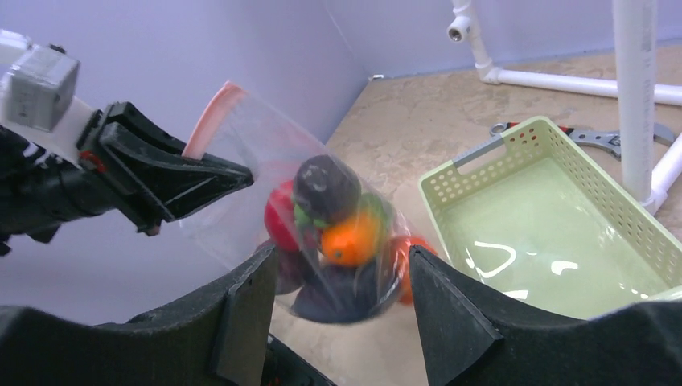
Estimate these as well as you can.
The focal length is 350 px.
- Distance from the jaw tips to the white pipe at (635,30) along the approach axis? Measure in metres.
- 0.188 metres
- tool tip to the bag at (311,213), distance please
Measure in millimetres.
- 179 millimetres
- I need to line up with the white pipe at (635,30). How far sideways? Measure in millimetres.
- 221 millimetres to the right
